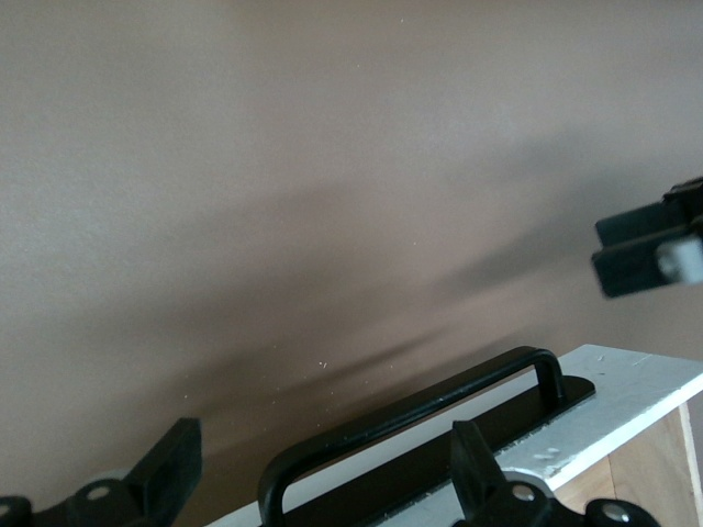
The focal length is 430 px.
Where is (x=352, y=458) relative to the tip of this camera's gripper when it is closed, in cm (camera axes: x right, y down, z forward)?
(0.9, 3.7, 5.6)

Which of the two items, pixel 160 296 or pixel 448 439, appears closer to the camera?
pixel 448 439

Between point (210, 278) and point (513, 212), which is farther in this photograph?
point (513, 212)

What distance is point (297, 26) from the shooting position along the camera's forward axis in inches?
12.00

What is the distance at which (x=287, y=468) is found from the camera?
0.181 meters

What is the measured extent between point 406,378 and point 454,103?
0.784 ft

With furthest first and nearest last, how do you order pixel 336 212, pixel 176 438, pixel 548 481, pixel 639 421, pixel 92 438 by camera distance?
1. pixel 336 212
2. pixel 92 438
3. pixel 639 421
4. pixel 548 481
5. pixel 176 438

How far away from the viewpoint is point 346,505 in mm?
191

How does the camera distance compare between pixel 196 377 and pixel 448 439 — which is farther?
pixel 196 377

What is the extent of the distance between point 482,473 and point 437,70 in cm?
33.3

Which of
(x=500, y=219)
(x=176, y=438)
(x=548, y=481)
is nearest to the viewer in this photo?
(x=176, y=438)

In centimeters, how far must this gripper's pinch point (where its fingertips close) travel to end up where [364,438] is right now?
3.5

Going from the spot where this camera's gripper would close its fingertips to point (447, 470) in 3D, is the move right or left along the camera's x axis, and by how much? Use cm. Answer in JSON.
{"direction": "right", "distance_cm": 5.5}

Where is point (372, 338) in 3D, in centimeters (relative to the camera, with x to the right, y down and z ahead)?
(1.4, 5.6, 34.1)

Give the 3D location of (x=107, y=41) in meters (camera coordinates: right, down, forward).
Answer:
(-0.148, -0.136, 0.252)

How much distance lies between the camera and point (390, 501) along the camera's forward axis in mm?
191

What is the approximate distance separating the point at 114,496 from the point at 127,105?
0.768 feet

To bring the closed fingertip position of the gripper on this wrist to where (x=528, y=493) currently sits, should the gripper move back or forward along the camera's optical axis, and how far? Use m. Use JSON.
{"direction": "back", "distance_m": 0.062}

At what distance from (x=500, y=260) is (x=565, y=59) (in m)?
0.219

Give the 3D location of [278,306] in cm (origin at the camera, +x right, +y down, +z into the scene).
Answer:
(-5.5, 2.8, 30.8)

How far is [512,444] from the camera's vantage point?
21.5 centimetres

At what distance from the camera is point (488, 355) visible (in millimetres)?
390

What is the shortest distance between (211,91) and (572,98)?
361 mm

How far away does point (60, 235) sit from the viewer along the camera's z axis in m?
0.244

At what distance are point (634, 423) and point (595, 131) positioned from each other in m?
0.350

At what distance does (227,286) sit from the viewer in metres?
0.291

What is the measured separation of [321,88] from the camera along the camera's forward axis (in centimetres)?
31.4
